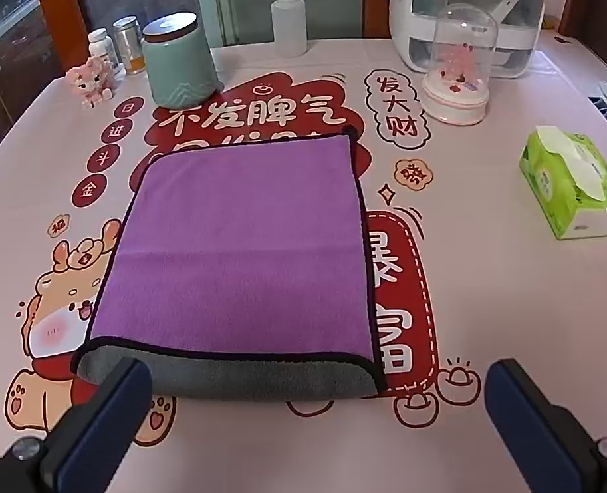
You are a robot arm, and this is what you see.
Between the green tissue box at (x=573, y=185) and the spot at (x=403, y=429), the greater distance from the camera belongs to the green tissue box at (x=573, y=185).
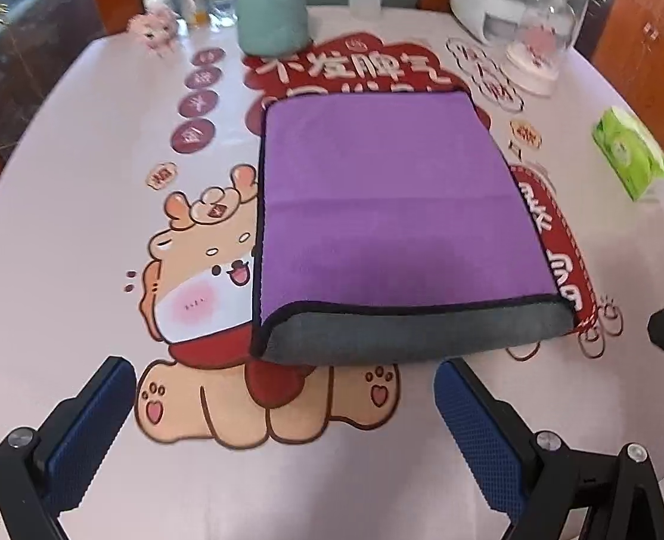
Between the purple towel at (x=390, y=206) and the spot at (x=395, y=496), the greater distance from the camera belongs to the purple towel at (x=390, y=206).
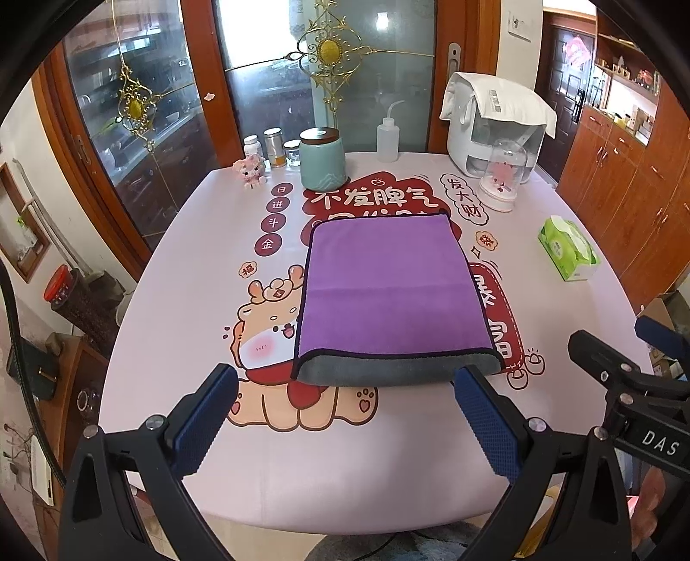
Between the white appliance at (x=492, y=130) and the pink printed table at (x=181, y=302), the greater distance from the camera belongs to the white appliance.
